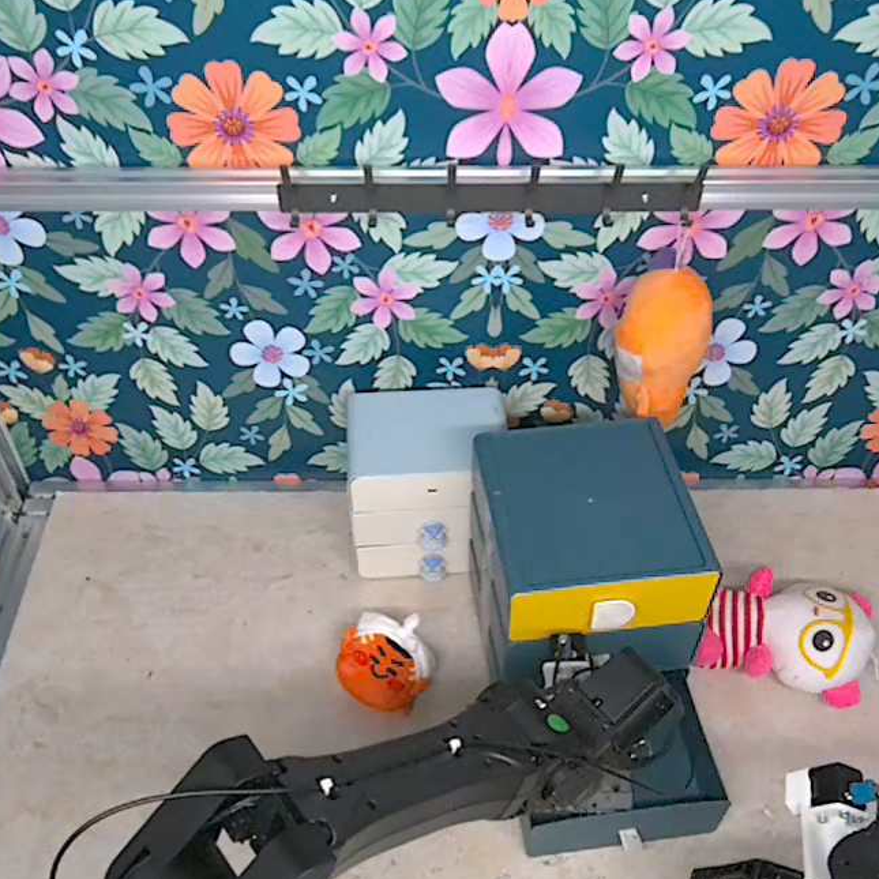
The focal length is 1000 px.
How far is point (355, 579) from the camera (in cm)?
112.9
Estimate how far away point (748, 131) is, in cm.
92.5
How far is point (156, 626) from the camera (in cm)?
110.5
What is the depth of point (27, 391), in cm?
116.3
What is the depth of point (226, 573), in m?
1.154
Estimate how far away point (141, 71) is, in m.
0.880
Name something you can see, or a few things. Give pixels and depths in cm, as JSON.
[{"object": "black hook rail", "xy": [368, 196], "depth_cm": 93.8}, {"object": "white pink striped plush toy", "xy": [822, 639], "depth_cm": 99.1}]
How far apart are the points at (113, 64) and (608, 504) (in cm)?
58.4
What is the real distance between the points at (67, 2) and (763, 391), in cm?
81.1
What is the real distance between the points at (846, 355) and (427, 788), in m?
0.814
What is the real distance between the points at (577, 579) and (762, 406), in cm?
48.3
